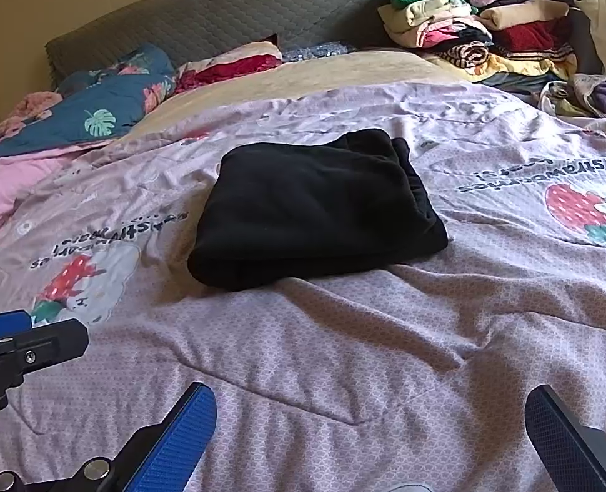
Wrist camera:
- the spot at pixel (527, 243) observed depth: 0.278 m
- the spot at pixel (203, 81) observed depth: 1.706 m
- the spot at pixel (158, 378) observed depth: 0.247 m
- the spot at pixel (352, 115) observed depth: 0.691 m
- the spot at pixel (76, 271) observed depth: 0.410 m
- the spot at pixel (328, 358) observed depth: 0.236 m
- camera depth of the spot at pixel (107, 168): 0.721 m
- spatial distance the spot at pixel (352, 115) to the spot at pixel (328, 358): 0.559 m
